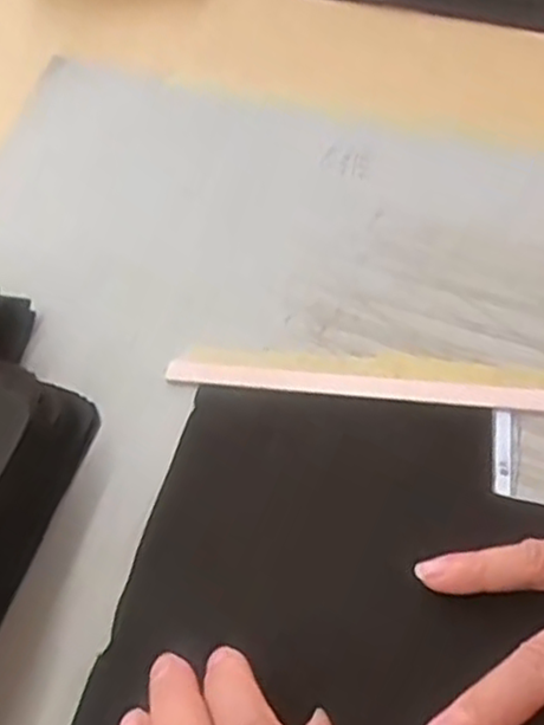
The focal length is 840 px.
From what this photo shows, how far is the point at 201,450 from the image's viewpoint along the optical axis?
1.143 ft

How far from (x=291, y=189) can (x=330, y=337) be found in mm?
86

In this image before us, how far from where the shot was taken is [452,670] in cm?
30.3

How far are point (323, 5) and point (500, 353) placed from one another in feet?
0.812

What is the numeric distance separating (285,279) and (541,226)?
120mm

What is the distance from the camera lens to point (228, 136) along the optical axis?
43.4 centimetres

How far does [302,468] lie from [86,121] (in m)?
0.226

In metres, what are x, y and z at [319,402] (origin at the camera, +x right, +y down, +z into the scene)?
(0.020, 0.017, 0.354)

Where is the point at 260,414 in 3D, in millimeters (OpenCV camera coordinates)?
(-5, 22, 353)

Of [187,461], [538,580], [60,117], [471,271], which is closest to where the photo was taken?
[538,580]

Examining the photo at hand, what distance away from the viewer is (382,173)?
421 mm

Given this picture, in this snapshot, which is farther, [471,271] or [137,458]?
[471,271]

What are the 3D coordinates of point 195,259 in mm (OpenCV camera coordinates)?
(-37, -49, 401)

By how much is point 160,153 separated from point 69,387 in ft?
0.445

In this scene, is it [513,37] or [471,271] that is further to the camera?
[513,37]

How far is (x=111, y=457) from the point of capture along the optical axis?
35.1 centimetres

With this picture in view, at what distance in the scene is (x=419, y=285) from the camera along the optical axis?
387 millimetres

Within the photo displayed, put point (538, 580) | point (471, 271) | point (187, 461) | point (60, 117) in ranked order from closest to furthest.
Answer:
point (538, 580), point (187, 461), point (471, 271), point (60, 117)

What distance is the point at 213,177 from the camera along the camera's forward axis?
0.421 m

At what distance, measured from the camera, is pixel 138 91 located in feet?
1.480

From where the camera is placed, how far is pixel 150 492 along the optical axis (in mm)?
341

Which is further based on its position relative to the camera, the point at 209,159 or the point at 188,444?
the point at 209,159

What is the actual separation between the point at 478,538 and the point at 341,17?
31.3 centimetres
